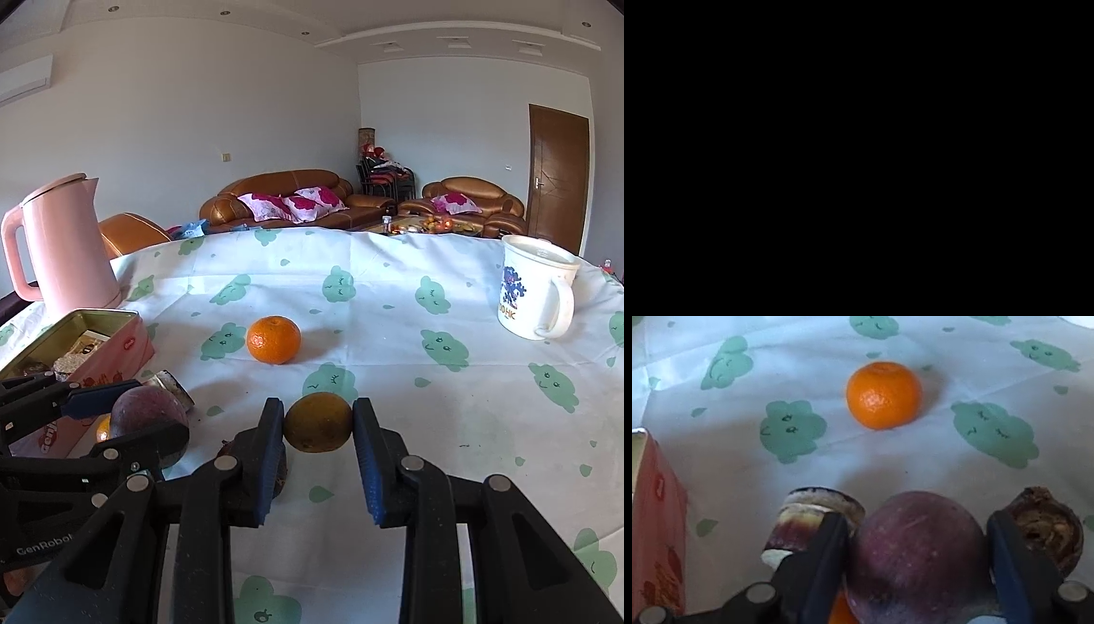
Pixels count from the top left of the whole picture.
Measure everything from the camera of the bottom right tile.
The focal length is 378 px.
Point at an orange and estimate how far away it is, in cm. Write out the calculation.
Position in the image: (885, 396)
Endpoints: (848, 407), (920, 382)
Size in pixels = √((920 - 848)² + (407 - 382)²) = 76 px
Physical size ≈ 4.7 cm
Distance from the camera = focal length · physical size / size in pixels = 378 · 4.7 / 76 = 23.4 cm
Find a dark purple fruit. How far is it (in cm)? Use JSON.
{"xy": [916, 568], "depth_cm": 9.4}
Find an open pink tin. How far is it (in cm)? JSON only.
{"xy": [638, 497], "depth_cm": 13.0}
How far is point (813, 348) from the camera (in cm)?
32.1
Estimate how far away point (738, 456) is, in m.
0.216
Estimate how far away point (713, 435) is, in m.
0.233
